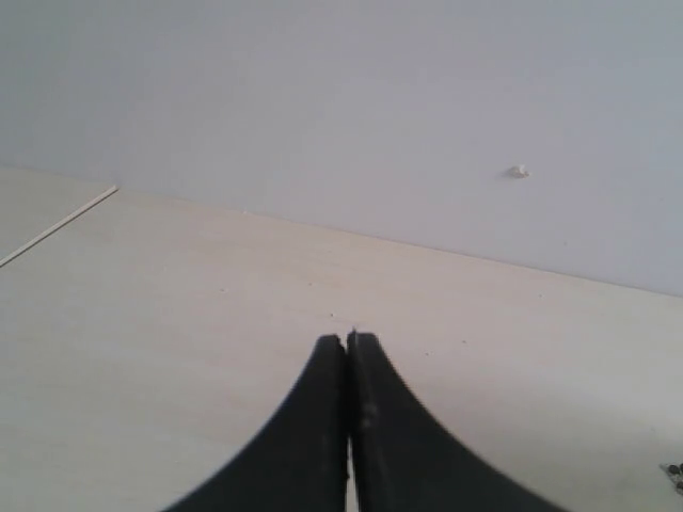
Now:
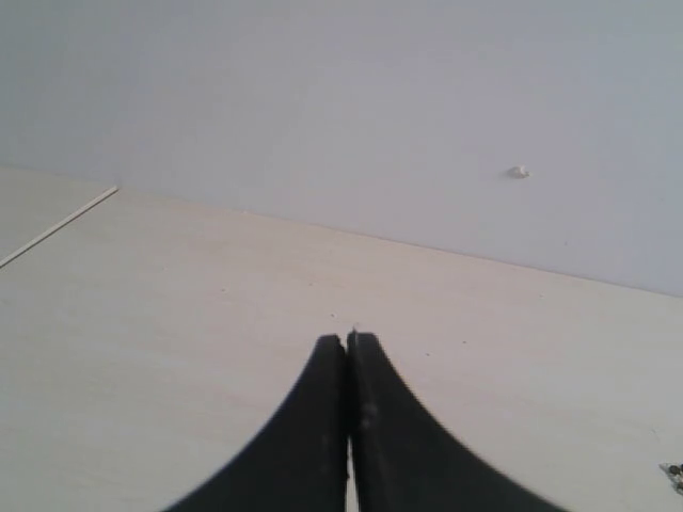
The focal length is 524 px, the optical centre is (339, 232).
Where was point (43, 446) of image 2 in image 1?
[43, 446]
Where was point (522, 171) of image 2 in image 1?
[521, 170]
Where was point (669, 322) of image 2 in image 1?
[668, 322]
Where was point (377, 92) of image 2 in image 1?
[377, 92]
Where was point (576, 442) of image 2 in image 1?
[576, 441]
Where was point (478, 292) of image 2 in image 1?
[478, 292]
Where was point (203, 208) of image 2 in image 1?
[203, 208]
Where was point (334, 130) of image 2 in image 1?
[334, 130]
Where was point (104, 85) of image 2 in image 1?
[103, 85]
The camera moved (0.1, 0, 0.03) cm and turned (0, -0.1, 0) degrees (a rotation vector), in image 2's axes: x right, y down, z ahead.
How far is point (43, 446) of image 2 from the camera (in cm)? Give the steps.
In image 1: (43, 446)
Lens distortion: small
Without the rotation = (43, 446) rotated by (0, 0.1, 0) degrees = (44, 446)
Disparity in x = 44 - 43 = 1 px, too small to triangulate
Estimated depth ≈ 34.8 cm
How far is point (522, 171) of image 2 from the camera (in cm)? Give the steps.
In image 1: (521, 170)
Lens distortion: small
Without the rotation = (521, 170) rotated by (0, 0.1, 0) degrees = (522, 170)
Disparity in y = 170 - 171 = -1 px, too small to triangulate
Estimated depth ≈ 62.2 cm
